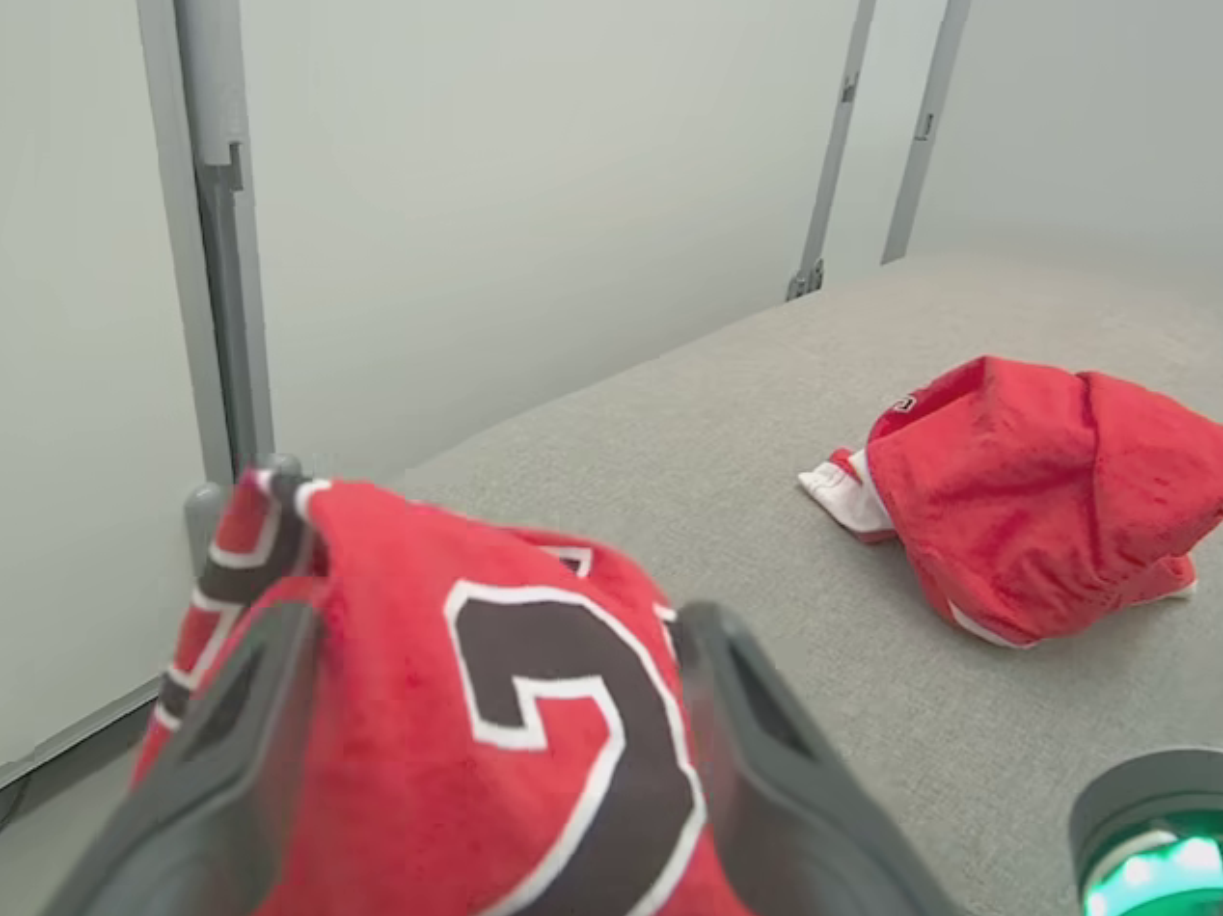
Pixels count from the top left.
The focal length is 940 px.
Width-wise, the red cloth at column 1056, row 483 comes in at 16 centimetres.
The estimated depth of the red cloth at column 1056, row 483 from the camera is 41 centimetres.
